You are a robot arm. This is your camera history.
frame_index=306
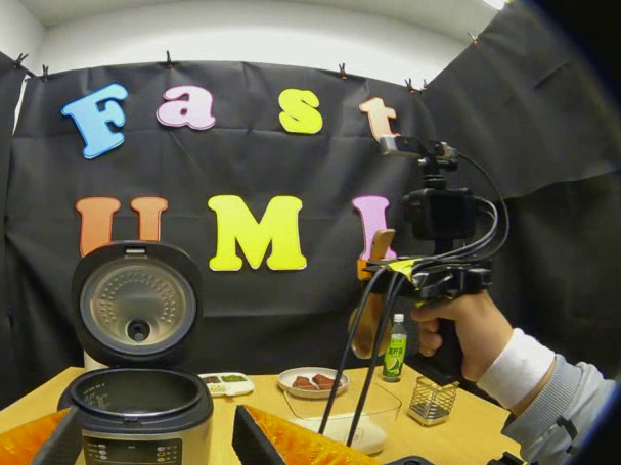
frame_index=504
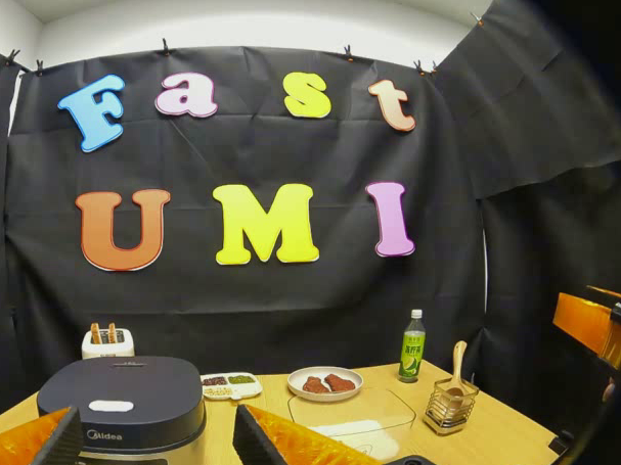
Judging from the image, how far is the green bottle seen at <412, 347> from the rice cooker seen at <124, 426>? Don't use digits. seven hundred twenty-one millimetres
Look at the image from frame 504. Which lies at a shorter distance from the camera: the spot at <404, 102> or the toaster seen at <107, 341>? the toaster seen at <107, 341>
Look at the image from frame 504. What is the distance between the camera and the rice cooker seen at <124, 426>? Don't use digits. two hundred twenty-eight millimetres
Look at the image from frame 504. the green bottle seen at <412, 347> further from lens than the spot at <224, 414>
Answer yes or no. yes
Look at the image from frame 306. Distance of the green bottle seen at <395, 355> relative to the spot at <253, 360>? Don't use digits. four hundred seventy-four millimetres
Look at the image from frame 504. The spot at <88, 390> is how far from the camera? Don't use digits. two hundred seventy-eight millimetres
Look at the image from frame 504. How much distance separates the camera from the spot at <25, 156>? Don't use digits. seven hundred eighty-nine millimetres
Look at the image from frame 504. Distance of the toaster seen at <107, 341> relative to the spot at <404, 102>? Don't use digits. one thousand four hundred eighty-five millimetres
